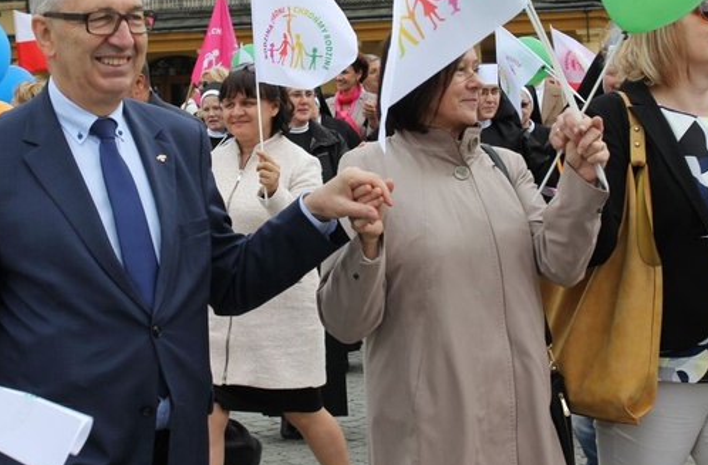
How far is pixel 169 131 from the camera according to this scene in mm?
3260

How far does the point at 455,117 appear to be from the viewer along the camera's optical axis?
364cm

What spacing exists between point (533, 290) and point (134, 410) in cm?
119

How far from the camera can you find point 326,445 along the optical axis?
5.81 meters

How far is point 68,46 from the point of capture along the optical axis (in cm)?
301

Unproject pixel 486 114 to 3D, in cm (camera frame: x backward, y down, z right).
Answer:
(-801, -69, 78)

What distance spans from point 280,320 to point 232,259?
2.59m

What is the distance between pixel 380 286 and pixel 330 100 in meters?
9.95

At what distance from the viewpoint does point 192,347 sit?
10.1ft

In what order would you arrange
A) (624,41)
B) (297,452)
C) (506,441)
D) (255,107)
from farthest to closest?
(297,452) > (255,107) > (624,41) > (506,441)

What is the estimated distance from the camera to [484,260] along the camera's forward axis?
351cm

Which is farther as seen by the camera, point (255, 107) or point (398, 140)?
point (255, 107)

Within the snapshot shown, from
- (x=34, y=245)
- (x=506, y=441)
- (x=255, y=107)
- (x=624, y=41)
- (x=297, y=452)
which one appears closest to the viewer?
(x=34, y=245)

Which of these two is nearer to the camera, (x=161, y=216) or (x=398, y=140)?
(x=161, y=216)

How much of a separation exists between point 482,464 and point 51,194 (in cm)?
128

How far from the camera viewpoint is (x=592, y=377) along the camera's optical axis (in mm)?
3806

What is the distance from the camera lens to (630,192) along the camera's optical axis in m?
3.79

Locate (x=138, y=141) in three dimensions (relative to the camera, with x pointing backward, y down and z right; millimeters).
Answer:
(-3150, -210, -496)

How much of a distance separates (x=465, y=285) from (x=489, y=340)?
15 centimetres

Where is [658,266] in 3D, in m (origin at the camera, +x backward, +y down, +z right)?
(-3.76, 0.09, 0.84)

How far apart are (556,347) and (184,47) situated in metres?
34.7

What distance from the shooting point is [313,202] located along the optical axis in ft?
10.3

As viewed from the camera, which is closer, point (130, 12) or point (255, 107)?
point (130, 12)
